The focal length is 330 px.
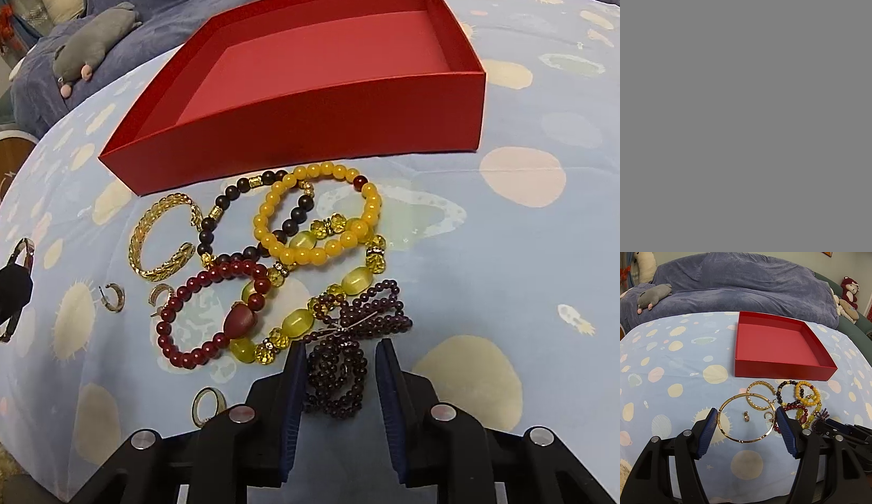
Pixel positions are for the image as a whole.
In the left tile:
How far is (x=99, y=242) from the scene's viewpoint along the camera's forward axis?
22.7cm

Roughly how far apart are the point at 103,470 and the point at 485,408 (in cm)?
12.6

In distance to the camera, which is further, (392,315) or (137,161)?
(137,161)

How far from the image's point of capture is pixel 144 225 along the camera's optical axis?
21.2cm

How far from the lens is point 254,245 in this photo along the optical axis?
0.562ft

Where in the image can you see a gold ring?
[208,406]

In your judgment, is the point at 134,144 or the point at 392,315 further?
the point at 134,144

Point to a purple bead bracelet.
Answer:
(349, 339)

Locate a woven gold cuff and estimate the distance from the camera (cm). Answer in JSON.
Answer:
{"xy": [161, 246], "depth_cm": 19.7}

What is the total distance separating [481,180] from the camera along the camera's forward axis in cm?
14.9

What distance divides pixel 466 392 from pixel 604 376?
0.209ft

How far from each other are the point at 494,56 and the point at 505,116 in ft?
0.284

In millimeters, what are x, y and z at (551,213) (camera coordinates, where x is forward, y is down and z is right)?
(128, -21, 117)

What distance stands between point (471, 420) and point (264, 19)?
1.319 ft

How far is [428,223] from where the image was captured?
5.78 inches

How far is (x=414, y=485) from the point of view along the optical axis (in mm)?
61

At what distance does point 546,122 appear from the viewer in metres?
0.155

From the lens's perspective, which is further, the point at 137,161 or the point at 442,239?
the point at 137,161

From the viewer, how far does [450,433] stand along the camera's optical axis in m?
0.063

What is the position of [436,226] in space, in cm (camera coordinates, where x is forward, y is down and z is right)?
(14.4, -1.2, 5.9)
